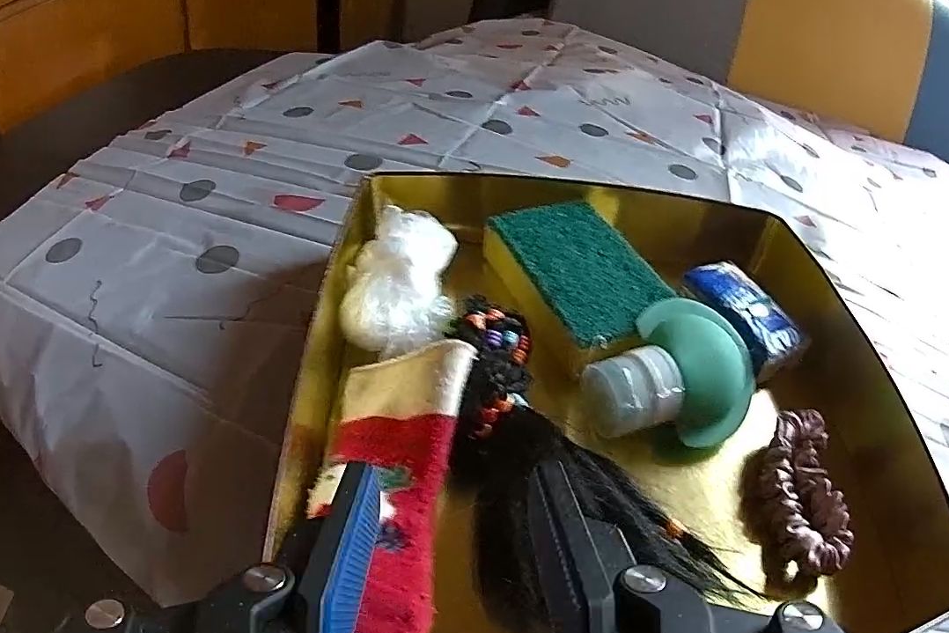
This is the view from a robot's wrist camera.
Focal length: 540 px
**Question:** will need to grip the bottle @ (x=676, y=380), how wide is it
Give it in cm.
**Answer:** roughly 5 centimetres

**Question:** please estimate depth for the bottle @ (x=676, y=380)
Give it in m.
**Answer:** roughly 0.22 metres

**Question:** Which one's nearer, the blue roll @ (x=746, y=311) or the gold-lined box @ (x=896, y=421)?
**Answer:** the gold-lined box

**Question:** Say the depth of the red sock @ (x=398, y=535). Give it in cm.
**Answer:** roughly 17 centimetres

